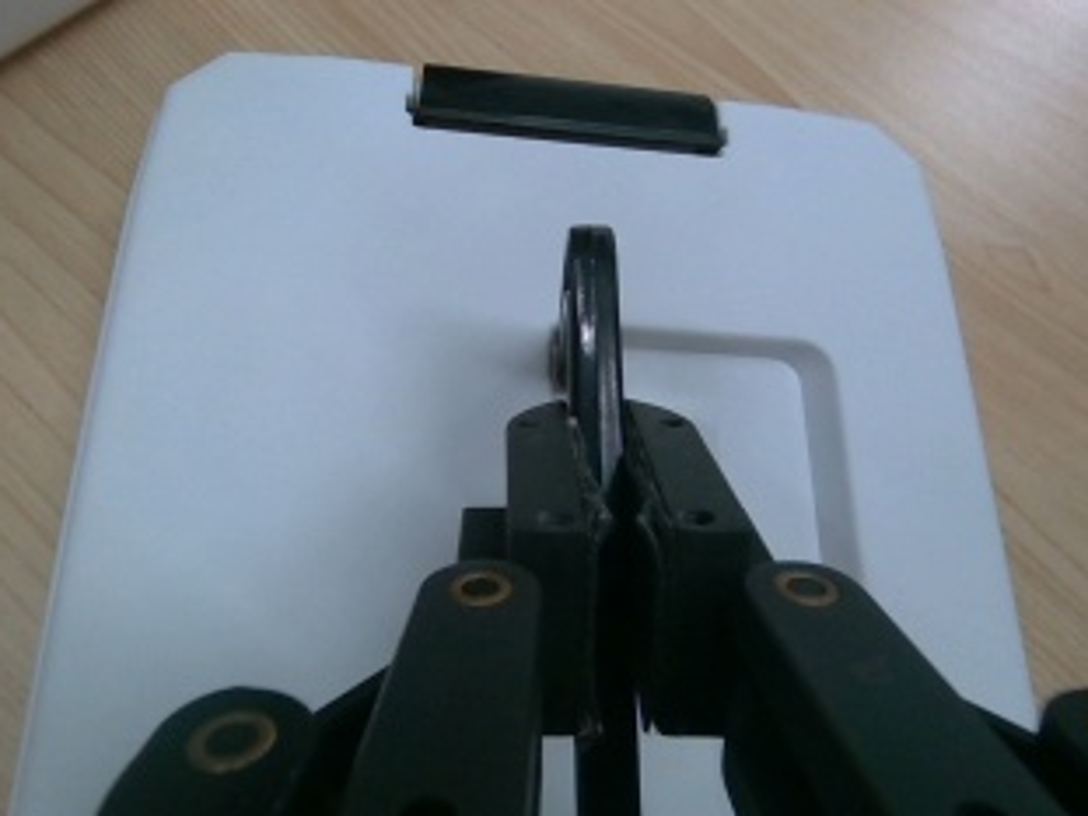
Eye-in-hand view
Q: With y measured upward from the image's bottom edge, which of the black clip located at (x=568, y=106) or the white lid located at (x=316, y=351) comes first when sorting by y descending?
A: the white lid
B: the black clip
A: B
Q: Scanning the photo from its left edge to its right, does the centre come after or before the white lid located at (x=316, y=351)?
A: before
B: after
A: B
Q: If the box drawn around the black clip located at (x=568, y=106) is expanded until it covers the white lid located at (x=316, y=351) too, which vertical edge of the box stays where it was, the left or right one?
A: left
B: right
A: B
